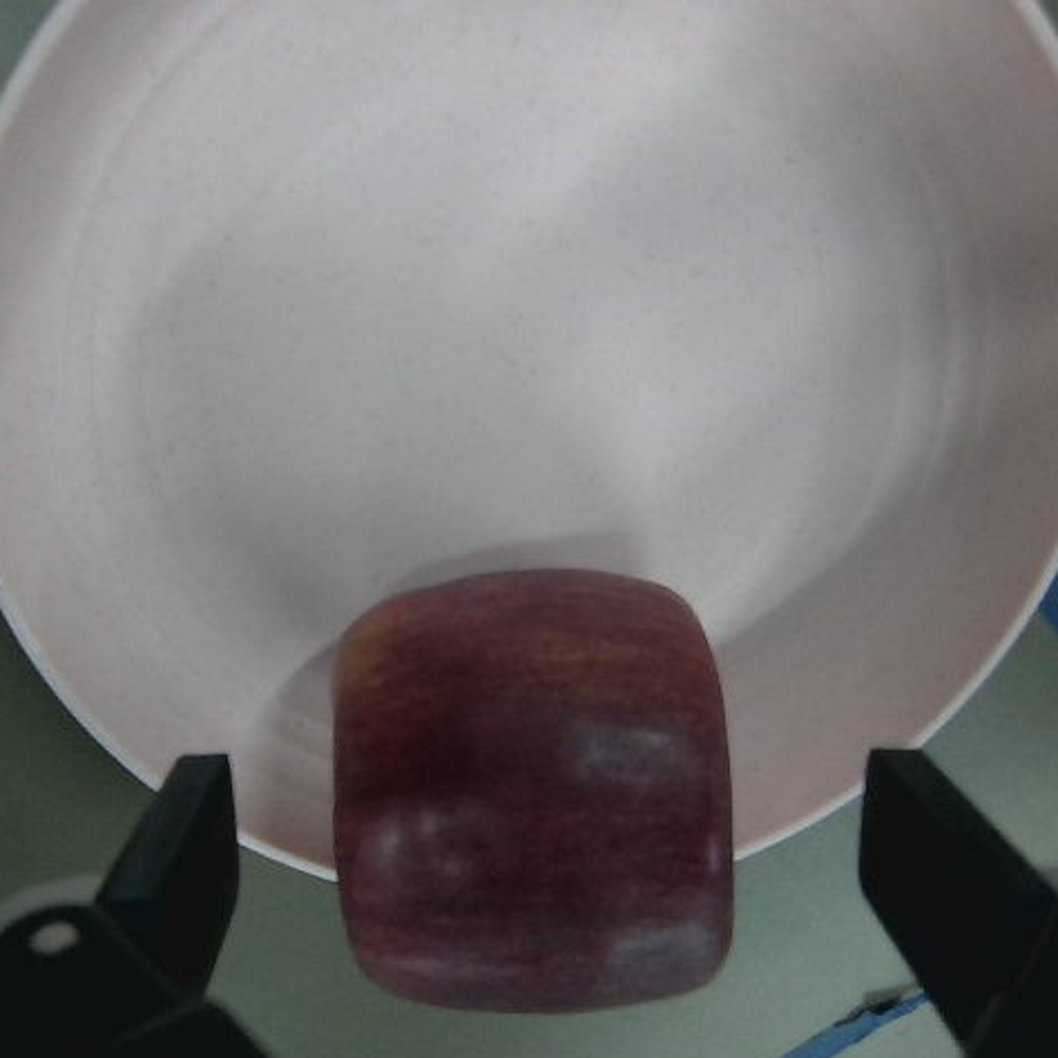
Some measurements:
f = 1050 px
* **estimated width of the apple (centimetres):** 6.0
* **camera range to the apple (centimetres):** 15.1
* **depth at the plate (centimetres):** 19.5
